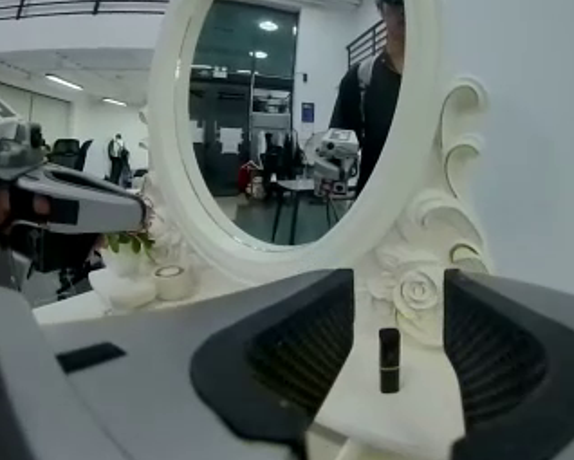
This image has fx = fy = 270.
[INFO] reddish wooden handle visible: no
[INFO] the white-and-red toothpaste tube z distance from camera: no white-and-red toothpaste tube in this image
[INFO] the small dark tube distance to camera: 258 millimetres
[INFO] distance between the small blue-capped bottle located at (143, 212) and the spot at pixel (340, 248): can't see any small blue-capped bottle
